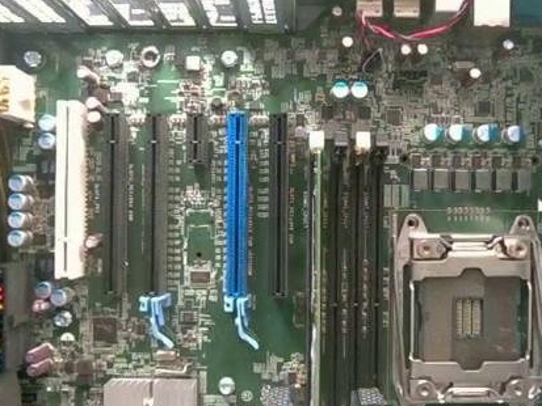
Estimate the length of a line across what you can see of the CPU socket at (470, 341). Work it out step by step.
Real size ≈ 8.4 cm
Edges: (470, 235), (470, 402)
Size in pixels = 402 - 235 = 167 px
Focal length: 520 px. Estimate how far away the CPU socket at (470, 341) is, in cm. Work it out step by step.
Distance = focal length · real size / size in pixels = 520 · 8.4 / 167 = 26.2 cm
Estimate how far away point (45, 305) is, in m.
0.252
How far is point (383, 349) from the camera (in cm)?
26.2
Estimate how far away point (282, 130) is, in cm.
25.8
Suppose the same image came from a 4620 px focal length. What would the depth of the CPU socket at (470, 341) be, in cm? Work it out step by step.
Distance = focal length · real size / size in pixels = 4620 · 8.4 / 167 = 232.4 cm
